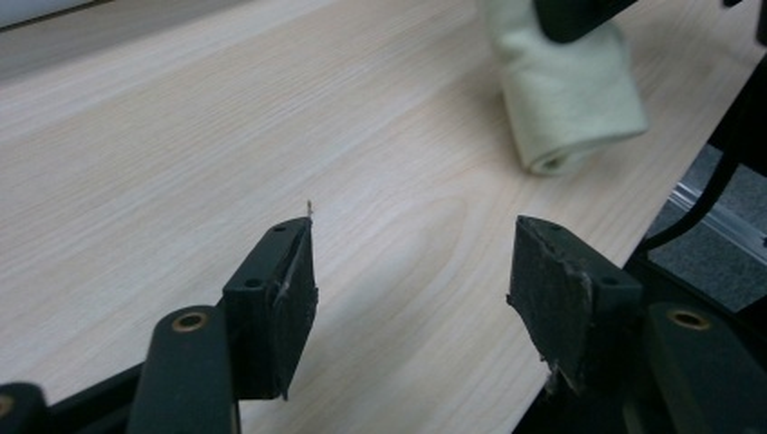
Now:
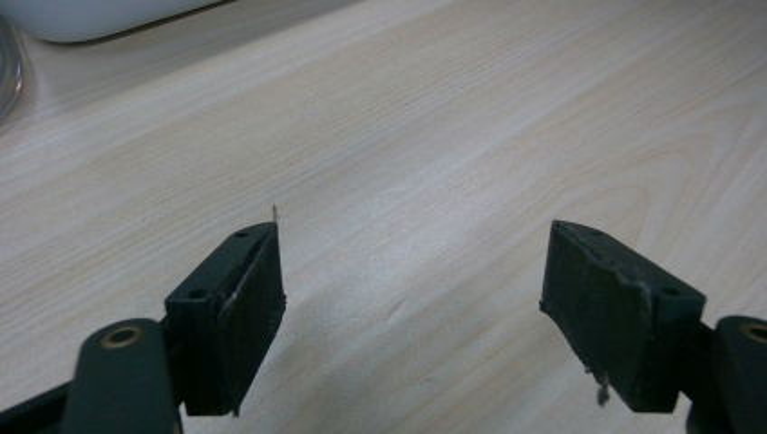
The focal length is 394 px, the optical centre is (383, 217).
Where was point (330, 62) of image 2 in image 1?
[148, 91]
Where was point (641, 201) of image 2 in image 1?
[459, 211]
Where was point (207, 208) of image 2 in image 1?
out of view
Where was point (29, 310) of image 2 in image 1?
out of view
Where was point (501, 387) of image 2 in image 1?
[311, 417]
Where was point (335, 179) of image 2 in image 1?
[145, 219]
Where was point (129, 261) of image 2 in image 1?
out of view
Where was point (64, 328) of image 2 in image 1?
out of view
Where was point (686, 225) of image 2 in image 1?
[499, 230]
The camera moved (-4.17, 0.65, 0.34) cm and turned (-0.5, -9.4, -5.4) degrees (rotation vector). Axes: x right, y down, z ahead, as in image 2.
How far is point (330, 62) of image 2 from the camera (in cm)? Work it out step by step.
Match in image 1: (148, 91)
Lens distortion: small
Corrected for the turn = (148, 91) rotated by (0.5, 9.4, 5.4) degrees = (240, 80)
Shift in x = 240 − 330 = -90 px
Pixels from centre = 240 − 383 = -143 px
Depth = (focal length × move right − pixels from centre × move ahead) / shift = (394 × (-4.17) − (-143) × 0.34) / (-90) = (-1642.98 − (-48.62)) / (-90) = -1594.36 / (-90) = 17.7 cm
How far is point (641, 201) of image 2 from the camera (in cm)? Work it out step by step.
Match in image 1: (459, 211)
Lens distortion: small
Corrected for the turn = (459, 211) rotated by (0.5, 9.4, 5.4) degrees = (529, 218)
Shift in x = 529 − 641 = -112 px
Pixels from centre = 529 − 383 = 146 px
Depth = (focal length × move right − pixels from centre × move ahead) / shift = (394 × (-4.17) − 146 × 0.34) / (-112) = (-1642.98 − 49.64) / (-112) = -1692.62 / (-112) = 15.1 cm
